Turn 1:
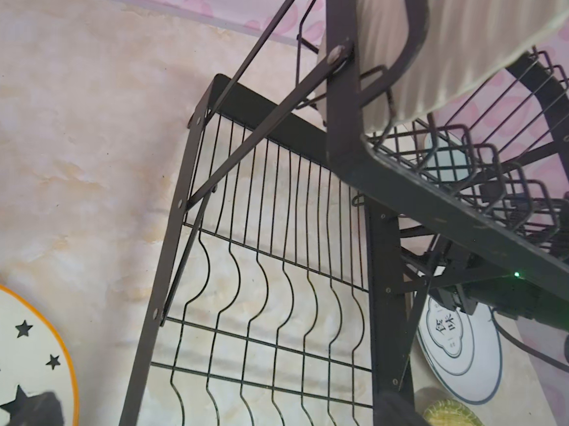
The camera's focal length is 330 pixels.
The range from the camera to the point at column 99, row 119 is 32 centimeters.
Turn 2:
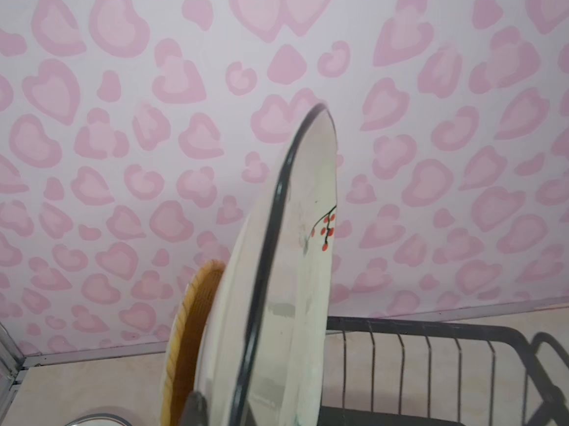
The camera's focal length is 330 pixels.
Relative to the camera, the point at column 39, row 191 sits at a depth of 44 centimeters.
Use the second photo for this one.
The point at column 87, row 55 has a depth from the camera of 37 centimeters.
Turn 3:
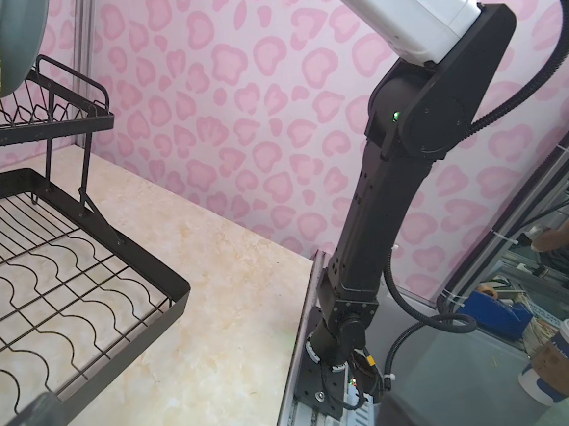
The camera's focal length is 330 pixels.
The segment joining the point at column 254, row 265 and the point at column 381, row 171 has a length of 39 centimeters.
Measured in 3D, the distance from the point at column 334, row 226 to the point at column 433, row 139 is 50 centimeters.
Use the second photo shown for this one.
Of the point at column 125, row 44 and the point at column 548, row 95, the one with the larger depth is the point at column 548, row 95.
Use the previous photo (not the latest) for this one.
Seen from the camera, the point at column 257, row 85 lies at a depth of 43 centimeters.
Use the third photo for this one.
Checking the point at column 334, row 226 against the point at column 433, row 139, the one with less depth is the point at column 433, row 139.
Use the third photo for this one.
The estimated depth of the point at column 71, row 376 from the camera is 36 centimeters.
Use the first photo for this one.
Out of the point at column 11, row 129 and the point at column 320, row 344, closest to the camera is the point at column 11, row 129.
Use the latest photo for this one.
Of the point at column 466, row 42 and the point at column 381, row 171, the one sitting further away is the point at column 381, row 171.
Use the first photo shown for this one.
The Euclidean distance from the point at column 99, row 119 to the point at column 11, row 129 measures 8 centimeters.
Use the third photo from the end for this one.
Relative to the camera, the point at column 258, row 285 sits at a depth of 37 centimeters.
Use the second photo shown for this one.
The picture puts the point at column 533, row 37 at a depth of 46 centimeters.
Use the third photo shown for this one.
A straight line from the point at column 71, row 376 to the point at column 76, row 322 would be 8 centimeters long.
